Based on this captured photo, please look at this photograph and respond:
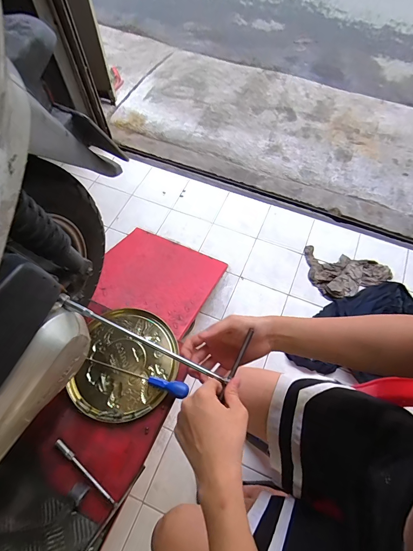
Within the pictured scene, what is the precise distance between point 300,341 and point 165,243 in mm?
900

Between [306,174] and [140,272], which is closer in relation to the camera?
[140,272]

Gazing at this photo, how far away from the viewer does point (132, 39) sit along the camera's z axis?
2238 millimetres

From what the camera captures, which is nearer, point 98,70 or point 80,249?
point 80,249

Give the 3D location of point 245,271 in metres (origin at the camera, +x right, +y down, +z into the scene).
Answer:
(0.156, -0.013, 1.223)

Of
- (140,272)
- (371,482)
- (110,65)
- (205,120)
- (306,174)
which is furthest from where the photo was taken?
(110,65)

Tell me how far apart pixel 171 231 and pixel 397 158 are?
126.1 centimetres

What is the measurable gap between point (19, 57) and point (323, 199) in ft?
4.351

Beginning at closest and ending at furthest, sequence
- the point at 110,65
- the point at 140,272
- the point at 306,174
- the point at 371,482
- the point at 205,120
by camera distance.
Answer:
the point at 371,482
the point at 140,272
the point at 306,174
the point at 205,120
the point at 110,65

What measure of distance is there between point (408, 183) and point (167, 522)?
1.698m

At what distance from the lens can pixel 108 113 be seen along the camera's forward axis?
1.798 m

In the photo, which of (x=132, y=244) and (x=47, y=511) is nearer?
(x=47, y=511)

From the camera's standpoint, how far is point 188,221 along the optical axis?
1342 millimetres

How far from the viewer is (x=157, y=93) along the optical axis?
1.909 m

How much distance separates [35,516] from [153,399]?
11.82 inches

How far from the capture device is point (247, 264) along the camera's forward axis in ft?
4.054

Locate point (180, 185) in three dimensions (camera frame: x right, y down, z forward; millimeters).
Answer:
(-120, -418, 1458)

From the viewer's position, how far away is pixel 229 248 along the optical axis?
4.185 feet

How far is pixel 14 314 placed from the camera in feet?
1.242

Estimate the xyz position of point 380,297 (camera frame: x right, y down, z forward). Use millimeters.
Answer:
(650, 83, 1142)

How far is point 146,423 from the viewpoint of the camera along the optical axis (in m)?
0.665

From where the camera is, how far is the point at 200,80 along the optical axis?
2040 mm

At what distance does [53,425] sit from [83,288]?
1.005ft
